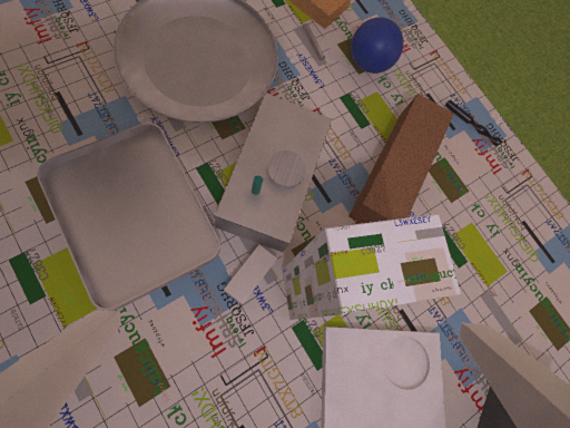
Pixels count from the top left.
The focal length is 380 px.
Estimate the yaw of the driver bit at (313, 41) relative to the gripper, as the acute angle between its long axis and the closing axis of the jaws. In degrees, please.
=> 64°.
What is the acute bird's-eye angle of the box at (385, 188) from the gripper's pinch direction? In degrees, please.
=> 63°.
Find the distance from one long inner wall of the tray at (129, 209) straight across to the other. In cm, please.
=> 13.3 cm.
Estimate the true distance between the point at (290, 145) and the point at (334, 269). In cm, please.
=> 21.2 cm.
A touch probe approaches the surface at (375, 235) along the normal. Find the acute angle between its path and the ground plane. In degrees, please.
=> 90°.
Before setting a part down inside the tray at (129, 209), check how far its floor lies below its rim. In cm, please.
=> 1.5 cm.
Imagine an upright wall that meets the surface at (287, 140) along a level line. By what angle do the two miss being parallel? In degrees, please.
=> 90°.
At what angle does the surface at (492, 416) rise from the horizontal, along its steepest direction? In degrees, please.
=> 90°.
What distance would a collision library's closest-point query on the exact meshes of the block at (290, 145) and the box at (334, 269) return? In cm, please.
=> 1.9 cm.
